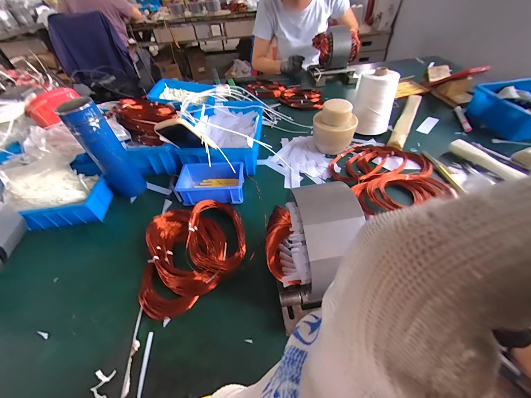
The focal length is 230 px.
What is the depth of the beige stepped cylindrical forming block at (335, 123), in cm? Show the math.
Edges: (335, 98), (335, 155)
Physical span ≈ 15.2 cm
Apparent span = 155 - 98 = 57 px
Depth = focal length * physical span / apparent span = 230 * 15.2 / 57 = 61.3 cm
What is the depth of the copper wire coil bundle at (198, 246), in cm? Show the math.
Edges: (172, 209), (172, 318)
Physical span ≈ 20.4 cm
Apparent span = 318 - 209 = 109 px
Depth = focal length * physical span / apparent span = 230 * 20.4 / 109 = 43.0 cm
